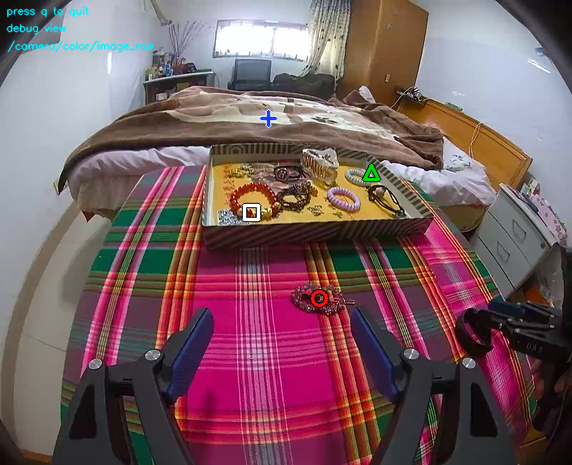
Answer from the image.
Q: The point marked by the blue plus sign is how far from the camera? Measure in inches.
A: 31.9
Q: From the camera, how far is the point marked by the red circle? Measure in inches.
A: 7.8
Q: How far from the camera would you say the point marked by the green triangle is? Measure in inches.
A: 16.4
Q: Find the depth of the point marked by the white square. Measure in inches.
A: 10.4
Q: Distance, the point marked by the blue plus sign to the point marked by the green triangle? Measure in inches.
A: 24.1
